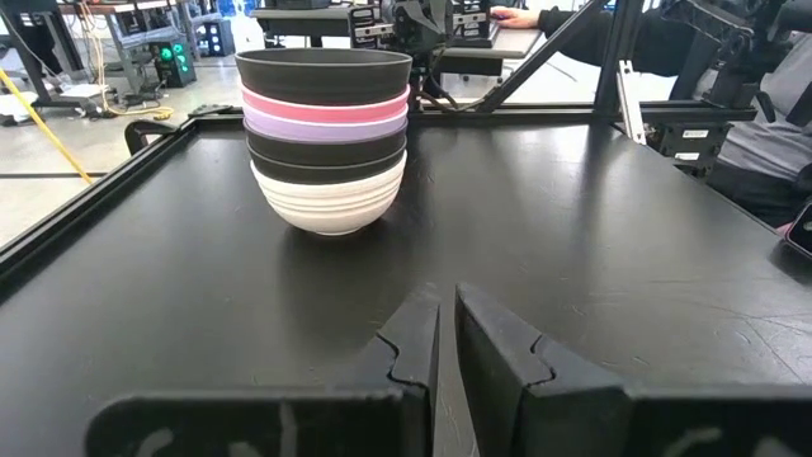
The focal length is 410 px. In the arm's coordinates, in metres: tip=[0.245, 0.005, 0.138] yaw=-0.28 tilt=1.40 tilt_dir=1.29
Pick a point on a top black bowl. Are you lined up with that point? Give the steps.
Top black bowl: pixel (308, 76)
Where the gripper would land, going straight down: below the image
Offset right in the image ≈ -0.084 m
Offset up in the image ≈ 0.232 m
Image right, in the arm's axes = (cos(yaw), sin(yaw)) = (cos(-0.28), sin(-0.28)) = (0.961, -0.276)
Image up, in the arm's axes = (-sin(yaw), cos(yaw)) = (0.276, 0.961)
Move = offset right · image right + offset up · image up = -0.084 · (0.961, -0.276) + 0.232 · (0.276, 0.961) = (-0.017, 0.246) m
New position = tip + move = (0.245, 0.005) + (-0.017, 0.246) = (0.228, 0.251) m
Distance to move = √((-0.017)² + 0.246²) = 0.247 m
Lined up (within 0.02 m)? 0.247 ≥ 0.02, so no
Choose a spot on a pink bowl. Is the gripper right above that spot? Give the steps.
Pink bowl: pixel (311, 113)
Where the gripper would land, going straight down: below the image
Offset right in the image ≈ -0.085 m
Offset up in the image ≈ 0.228 m
Image right, in the arm's axes = (cos(yaw), sin(yaw)) = (cos(-0.28), sin(-0.28)) = (0.961, -0.276)
Image up, in the arm's axes = (-sin(yaw), cos(yaw)) = (0.276, 0.961)
Move = offset right · image right + offset up · image up = -0.085 · (0.961, -0.276) + 0.228 · (0.276, 0.961) = (-0.019, 0.243) m
New position = tip + move = (0.245, 0.005) + (-0.019, 0.243) = (0.226, 0.248) m
Distance to move = √((-0.019)² + 0.243²) = 0.244 m
Lined up (within 0.02 m)? 0.244 ≥ 0.02, so no
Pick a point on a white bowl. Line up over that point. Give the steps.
White bowl: pixel (327, 208)
Where the gripper would land, going straight down: below the image
Offset right in the image ≈ -0.080 m
Offset up in the image ≈ 0.226 m
Image right, in the arm's axes = (cos(yaw), sin(yaw)) = (cos(-0.28), sin(-0.28)) = (0.961, -0.276)
Image up, in the arm's axes = (-sin(yaw), cos(yaw)) = (0.276, 0.961)
Move = offset right · image right + offset up · image up = -0.080 · (0.961, -0.276) + 0.226 · (0.276, 0.961) = (-0.015, 0.239) m
New position = tip + move = (0.245, 0.005) + (-0.015, 0.239) = (0.230, 0.244) m
Distance to move = √((-0.015)² + 0.239²) = 0.239 m
Lined up to begin with (within 0.02 m)? 0.239 ≥ 0.02, so no
